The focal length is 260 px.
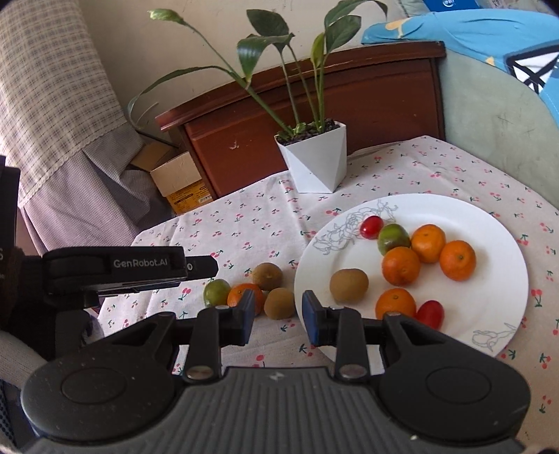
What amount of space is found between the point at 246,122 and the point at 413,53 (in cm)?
30.0

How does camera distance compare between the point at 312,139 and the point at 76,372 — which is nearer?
the point at 76,372

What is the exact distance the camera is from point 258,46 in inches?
5.92

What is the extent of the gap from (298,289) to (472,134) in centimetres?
39.9

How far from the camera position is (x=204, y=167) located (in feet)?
1.36

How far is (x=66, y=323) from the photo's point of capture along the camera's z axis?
0.362 ft

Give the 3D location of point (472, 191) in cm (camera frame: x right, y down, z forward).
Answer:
(23.3, -5.1, 24.1)

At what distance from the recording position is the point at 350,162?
40.4 centimetres

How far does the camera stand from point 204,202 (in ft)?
1.98

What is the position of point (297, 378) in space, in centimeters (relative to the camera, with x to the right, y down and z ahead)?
(0.5, 3.4, 5.5)

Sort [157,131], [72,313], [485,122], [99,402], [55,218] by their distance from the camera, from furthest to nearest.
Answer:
[157,131] > [55,218] > [485,122] > [72,313] > [99,402]

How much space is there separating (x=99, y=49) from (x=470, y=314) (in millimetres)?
1049

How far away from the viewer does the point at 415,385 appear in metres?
0.05

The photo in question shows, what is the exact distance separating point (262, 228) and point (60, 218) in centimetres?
46.7

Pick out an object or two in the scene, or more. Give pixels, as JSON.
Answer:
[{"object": "white plate", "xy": [503, 307]}]

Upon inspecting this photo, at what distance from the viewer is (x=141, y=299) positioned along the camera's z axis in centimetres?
28.6

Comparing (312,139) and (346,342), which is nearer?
(346,342)

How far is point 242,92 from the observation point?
0.33m
